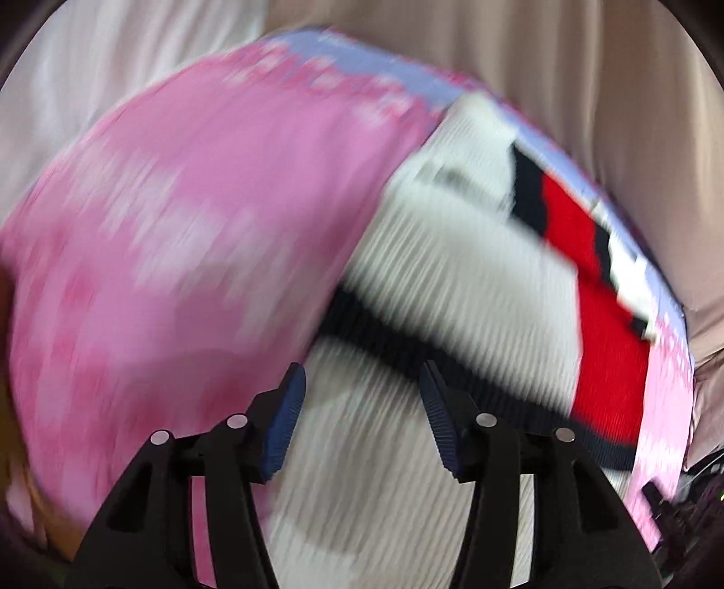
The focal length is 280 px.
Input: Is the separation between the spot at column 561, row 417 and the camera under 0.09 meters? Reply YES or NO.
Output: NO
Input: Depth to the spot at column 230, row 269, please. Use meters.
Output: 0.152 meters
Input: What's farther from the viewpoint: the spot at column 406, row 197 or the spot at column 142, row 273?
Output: the spot at column 406, row 197
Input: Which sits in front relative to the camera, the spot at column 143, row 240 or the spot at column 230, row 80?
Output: the spot at column 143, row 240
